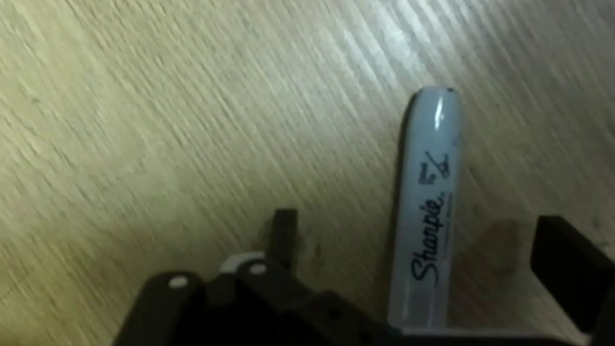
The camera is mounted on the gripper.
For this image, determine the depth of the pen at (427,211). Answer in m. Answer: About 0.160m
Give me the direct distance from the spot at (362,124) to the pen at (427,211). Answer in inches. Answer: About 1.5in
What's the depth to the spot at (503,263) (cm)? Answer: About 17.1cm
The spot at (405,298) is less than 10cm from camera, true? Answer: No
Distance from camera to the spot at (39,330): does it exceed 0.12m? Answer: Yes
